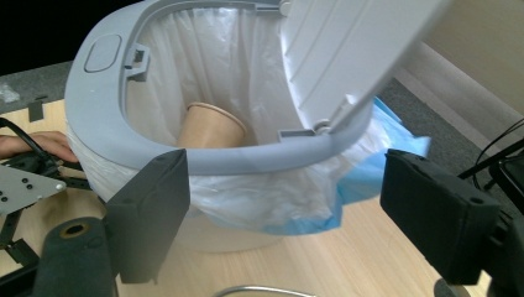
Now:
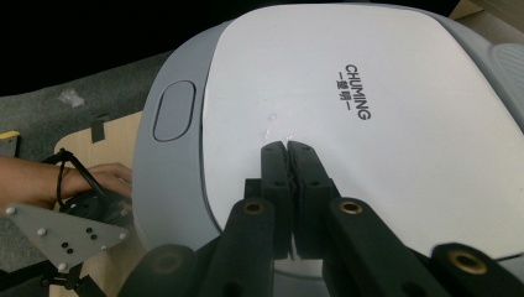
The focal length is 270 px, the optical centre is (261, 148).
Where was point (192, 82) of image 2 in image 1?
[118, 34]
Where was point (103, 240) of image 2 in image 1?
[39, 190]
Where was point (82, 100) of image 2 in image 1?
[17, 96]
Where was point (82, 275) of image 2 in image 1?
[15, 238]
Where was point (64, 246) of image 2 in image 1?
[0, 195]
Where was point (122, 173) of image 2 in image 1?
[61, 140]
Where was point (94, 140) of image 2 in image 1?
[32, 119]
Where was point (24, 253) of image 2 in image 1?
out of view
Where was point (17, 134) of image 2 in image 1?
out of view
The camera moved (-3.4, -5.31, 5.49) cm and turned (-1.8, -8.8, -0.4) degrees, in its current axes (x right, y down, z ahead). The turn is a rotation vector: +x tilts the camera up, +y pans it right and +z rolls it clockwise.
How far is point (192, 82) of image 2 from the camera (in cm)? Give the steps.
In image 1: (118, 34)
Lens distortion: small
With the camera's turn undone = (118, 34) rotated by (1.8, 8.8, 0.4) degrees = (167, 31)
Parallax in y = 31 - 82 = -51 px
Pixels from centre = 31 - 148 = -117 px
Depth = (focal length * move down - pixels from centre * move ahead) / parallax = (270 * (-5.31) - (-117) * 5.49) / (-51) = (-1433.7 - (-642.33)) / (-51) = -791.37 / (-51) = 15.5 cm
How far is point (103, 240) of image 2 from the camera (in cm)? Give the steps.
In image 1: (39, 190)
Lens distortion: small
With the camera's turn undone = (39, 190) rotated by (1.8, 8.8, 0.4) degrees = (102, 176)
Parallax in y = 176 - 240 = -64 px
Pixels from centre = 176 - 148 = 28 px
Depth = (focal length * move down - pixels from centre * move ahead) / parallax = (270 * (-5.31) - 28 * 5.49) / (-64) = (-1433.7 - 153.72) / (-64) = -1587.42 / (-64) = 24.8 cm
